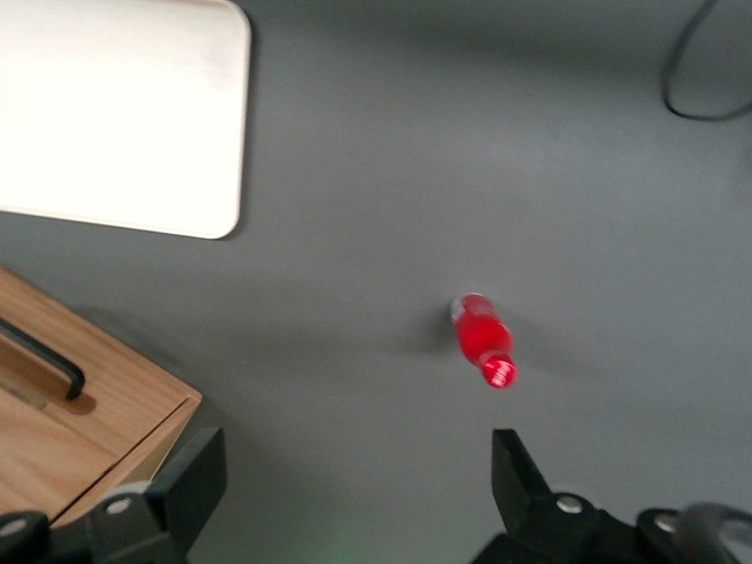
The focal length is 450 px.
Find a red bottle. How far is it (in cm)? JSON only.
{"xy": [484, 342], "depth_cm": 43.3}
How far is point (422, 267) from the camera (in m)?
0.56
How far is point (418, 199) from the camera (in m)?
0.55
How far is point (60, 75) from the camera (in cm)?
53.2
